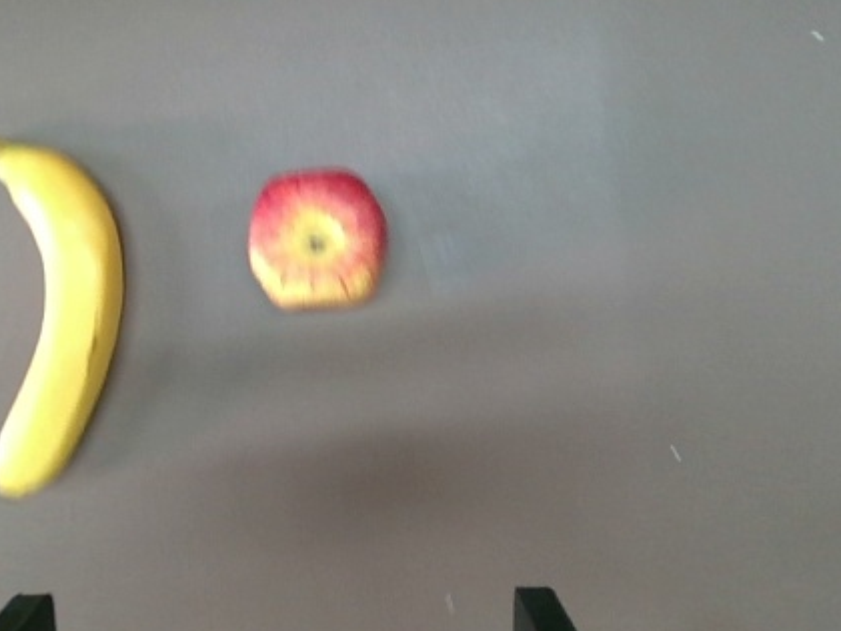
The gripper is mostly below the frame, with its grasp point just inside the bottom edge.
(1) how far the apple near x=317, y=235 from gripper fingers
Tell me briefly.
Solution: Something like 8.7 in.
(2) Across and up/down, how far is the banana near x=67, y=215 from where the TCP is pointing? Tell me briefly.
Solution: 5.0 in left and 3.6 in up should do it.
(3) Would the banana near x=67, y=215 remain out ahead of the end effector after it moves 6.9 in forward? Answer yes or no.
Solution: Yes
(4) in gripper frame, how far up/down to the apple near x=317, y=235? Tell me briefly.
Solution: You'd move 3.2 in up.
